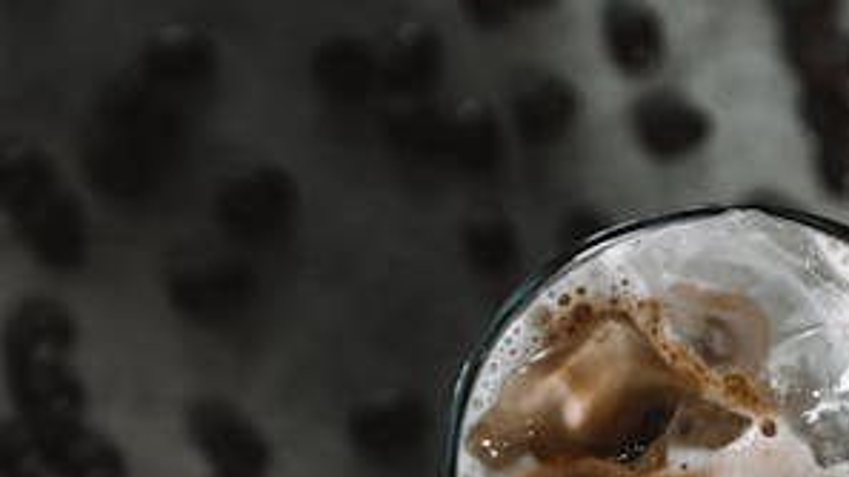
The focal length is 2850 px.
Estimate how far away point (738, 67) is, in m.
0.526
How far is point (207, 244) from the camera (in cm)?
52.0
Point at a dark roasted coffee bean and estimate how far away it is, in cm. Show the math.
Location: (210, 278)
Opposite edges: (164, 275), (255, 281)
Size in pixels = √((255 − 164)² + (281 − 275)²) = 91 px
Actual size ≈ 1.7 cm
Depth = focal length × actual size / size in pixels = 2850 × 1.7 / 91 = 53.2 cm
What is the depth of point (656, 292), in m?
0.416
